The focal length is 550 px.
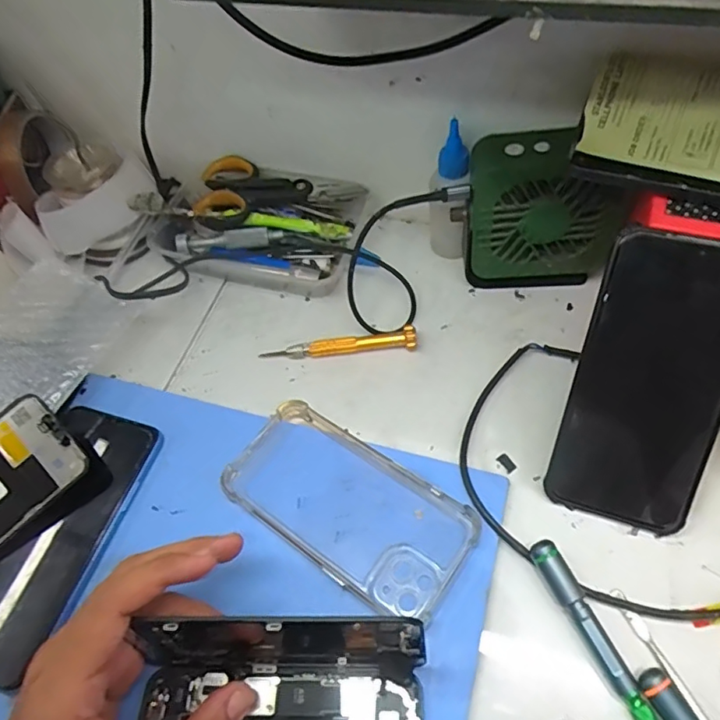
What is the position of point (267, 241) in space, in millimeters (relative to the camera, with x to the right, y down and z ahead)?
(-74, -95, 440)

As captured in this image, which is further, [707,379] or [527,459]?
[527,459]

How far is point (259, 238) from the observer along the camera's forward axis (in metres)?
0.437

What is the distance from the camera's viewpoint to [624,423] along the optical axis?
312 mm

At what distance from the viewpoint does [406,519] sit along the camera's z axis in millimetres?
328

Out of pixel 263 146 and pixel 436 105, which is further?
pixel 263 146

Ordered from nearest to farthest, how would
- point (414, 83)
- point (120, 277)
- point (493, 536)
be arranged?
point (493, 536) < point (414, 83) < point (120, 277)

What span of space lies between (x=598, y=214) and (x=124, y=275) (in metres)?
0.375

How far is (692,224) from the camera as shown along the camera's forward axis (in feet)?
0.962

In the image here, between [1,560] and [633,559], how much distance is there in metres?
0.375

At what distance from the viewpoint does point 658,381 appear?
30.2 centimetres

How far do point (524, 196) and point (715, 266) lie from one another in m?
0.123

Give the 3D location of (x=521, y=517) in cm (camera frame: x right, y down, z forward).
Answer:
(9.7, 9.4, 33.1)

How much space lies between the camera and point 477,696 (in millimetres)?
284

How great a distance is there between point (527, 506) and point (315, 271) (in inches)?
9.14

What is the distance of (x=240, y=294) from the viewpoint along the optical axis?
0.451 meters

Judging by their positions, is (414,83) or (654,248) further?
(414,83)

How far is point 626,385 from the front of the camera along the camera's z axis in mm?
308

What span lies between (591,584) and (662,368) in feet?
0.410

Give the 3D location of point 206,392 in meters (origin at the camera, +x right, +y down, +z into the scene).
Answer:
(-0.111, 0.023, 0.399)

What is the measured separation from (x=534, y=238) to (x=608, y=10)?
19.3 centimetres

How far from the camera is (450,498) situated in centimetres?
33.0

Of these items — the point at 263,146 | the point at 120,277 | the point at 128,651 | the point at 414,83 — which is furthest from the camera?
the point at 263,146
